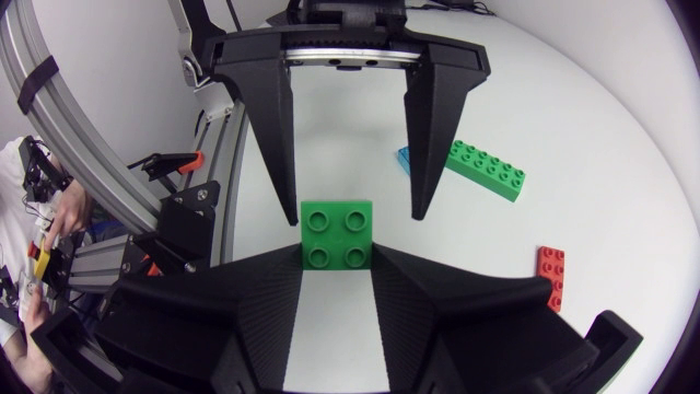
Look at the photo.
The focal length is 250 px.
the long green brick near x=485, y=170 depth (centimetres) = 23.5
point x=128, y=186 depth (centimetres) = 14.5
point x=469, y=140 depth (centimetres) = 29.0
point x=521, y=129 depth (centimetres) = 28.6
